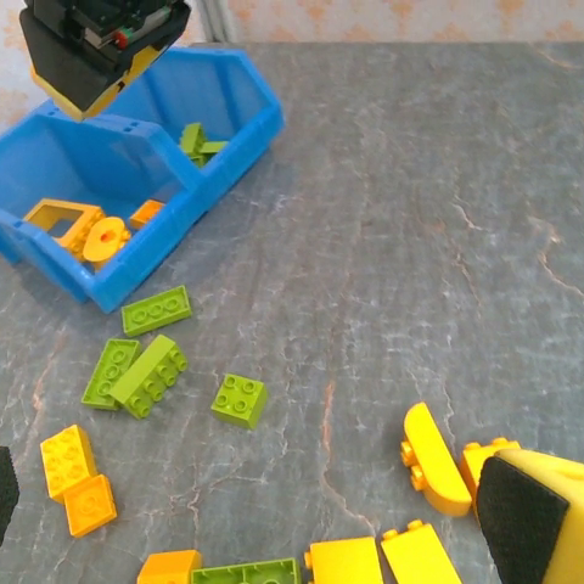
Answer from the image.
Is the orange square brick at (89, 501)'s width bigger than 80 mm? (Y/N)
N.
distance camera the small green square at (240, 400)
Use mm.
352
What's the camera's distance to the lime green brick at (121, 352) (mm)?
427
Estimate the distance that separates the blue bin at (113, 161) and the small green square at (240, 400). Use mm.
318
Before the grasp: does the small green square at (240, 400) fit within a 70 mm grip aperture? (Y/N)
Y.
